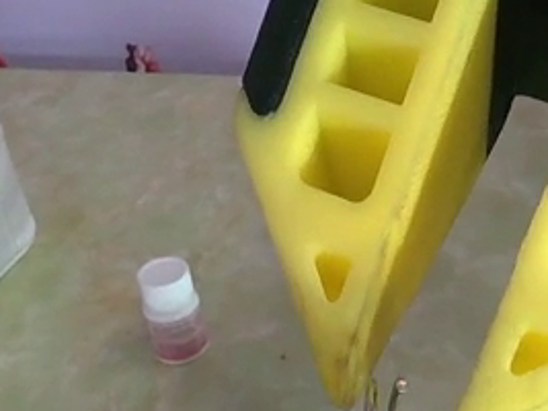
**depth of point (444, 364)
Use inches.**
16

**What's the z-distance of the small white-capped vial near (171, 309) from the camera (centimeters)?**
40

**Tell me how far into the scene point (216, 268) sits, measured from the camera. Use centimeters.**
49

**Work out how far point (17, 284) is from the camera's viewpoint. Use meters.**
0.50

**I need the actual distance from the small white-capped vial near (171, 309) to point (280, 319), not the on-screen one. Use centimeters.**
7

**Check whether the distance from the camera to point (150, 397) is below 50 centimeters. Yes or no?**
yes

